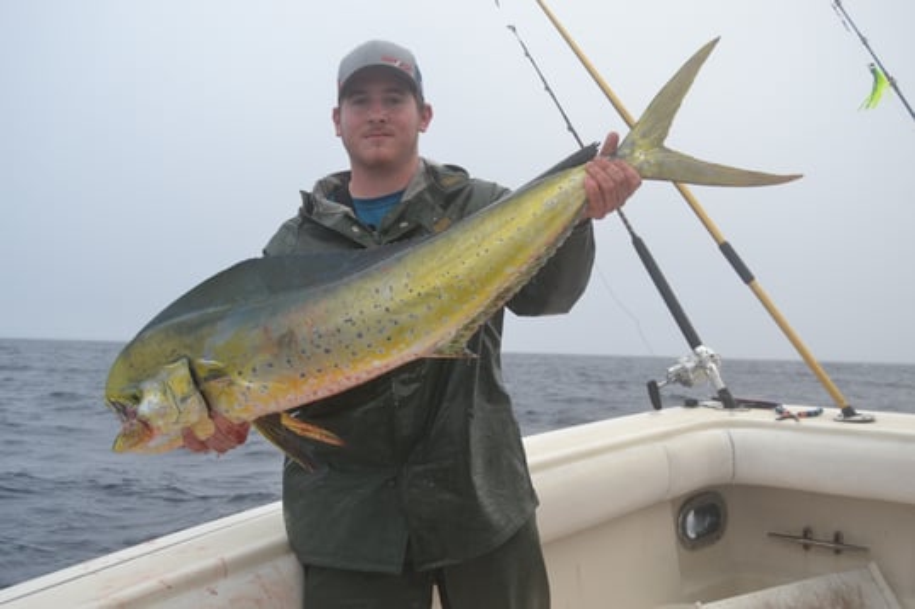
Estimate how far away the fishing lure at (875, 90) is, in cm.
519.9
